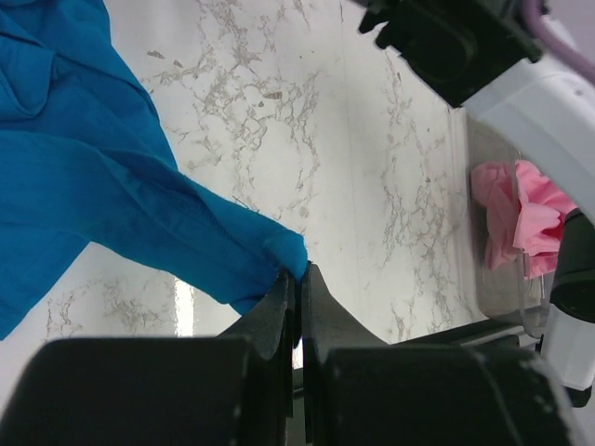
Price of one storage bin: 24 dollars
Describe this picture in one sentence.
A black gripper holds part of a blue cloth over a pale, speckled surface, with a robot arm and a clear bin holding pink cloth on the right.
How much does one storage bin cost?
24 dollars
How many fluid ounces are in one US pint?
There are 16 US fluid ounces in one US pint.
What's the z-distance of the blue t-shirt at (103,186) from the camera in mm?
229
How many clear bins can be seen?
There is one clear bin.
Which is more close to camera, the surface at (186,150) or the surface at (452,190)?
surface at (186,150)
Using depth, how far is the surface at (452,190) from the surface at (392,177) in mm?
146
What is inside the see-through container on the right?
A pink cloth
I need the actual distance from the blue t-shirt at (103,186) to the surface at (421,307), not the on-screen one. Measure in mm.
437
